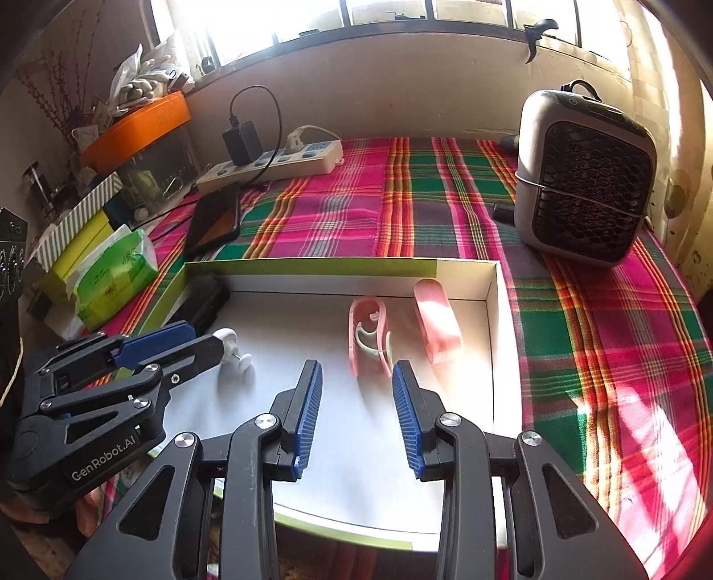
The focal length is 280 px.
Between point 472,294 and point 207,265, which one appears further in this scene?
point 207,265

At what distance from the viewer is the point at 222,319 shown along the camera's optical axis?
0.201 m

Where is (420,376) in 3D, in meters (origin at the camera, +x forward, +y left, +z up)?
(0.147, -0.037, -0.043)

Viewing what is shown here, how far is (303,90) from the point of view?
389 millimetres

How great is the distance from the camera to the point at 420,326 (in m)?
0.159

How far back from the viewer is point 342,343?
170 mm

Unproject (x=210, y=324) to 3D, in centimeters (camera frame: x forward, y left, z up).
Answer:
(19.7, 11.5, -2.0)

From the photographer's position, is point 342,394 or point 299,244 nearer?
point 342,394

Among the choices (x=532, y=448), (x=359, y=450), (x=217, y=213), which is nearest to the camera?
(x=532, y=448)

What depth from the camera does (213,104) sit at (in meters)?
0.410

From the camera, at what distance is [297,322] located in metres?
0.186

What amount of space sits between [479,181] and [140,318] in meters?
0.412

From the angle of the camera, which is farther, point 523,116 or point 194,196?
point 194,196

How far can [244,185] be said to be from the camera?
0.370 m

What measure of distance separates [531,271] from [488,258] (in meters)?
0.038

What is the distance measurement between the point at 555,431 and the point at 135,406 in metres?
0.199

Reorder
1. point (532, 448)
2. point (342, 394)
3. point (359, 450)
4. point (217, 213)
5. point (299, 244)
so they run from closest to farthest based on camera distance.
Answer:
1. point (532, 448)
2. point (359, 450)
3. point (342, 394)
4. point (299, 244)
5. point (217, 213)

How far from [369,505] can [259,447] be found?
78 millimetres

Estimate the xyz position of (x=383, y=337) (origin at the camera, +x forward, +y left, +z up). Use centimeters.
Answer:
(14.9, -1.6, -2.0)

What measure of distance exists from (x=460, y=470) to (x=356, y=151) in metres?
0.433

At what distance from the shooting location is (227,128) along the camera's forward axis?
45.0 cm

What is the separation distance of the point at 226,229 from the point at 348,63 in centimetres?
35.6

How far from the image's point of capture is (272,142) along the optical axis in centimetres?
47.2
